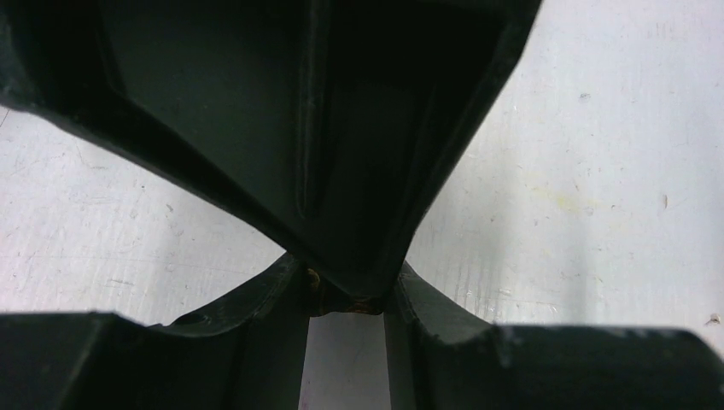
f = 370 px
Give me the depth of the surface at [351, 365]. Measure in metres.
roughly 0.145 m

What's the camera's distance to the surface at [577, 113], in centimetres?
roughly 16.8 cm

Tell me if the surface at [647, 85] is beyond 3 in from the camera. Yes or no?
yes

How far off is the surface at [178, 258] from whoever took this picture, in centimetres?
roughly 15.5 cm

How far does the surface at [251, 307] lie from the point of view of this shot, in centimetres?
roughly 8.2 cm

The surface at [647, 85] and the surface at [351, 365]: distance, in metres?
roughly 0.184 m

